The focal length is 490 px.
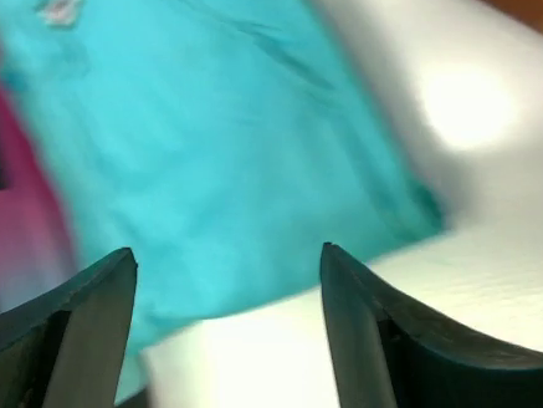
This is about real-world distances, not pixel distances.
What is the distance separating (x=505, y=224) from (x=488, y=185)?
18 mm

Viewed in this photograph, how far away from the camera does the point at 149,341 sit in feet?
1.144

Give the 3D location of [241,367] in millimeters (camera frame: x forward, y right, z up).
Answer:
(339, -21, -112)

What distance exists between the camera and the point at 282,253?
26.5 centimetres

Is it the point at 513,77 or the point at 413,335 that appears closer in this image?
the point at 413,335

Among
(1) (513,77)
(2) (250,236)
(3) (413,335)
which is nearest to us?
(3) (413,335)

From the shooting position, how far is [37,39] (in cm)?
32.6

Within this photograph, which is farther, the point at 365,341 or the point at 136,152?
the point at 136,152

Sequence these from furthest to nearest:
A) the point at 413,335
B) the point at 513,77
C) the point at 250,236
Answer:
the point at 250,236
the point at 513,77
the point at 413,335

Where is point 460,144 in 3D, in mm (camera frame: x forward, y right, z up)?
(222, 84, 26)

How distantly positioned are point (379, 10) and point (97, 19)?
0.183 m

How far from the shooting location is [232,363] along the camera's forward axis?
1.127 feet

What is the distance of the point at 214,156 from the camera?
28.5 cm

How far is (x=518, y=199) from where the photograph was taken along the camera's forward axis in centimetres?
21.1

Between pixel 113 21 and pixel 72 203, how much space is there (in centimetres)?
12.8

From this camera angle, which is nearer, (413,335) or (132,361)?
(413,335)

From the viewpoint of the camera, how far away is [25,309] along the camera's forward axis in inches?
3.74

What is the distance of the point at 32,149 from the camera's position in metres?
0.335

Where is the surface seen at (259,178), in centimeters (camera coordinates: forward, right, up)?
(26.7, -0.7, 1.4)

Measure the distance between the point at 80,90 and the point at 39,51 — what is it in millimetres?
40

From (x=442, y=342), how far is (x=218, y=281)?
0.227m

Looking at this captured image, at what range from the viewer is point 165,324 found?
1.084ft

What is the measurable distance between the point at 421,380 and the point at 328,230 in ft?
0.581
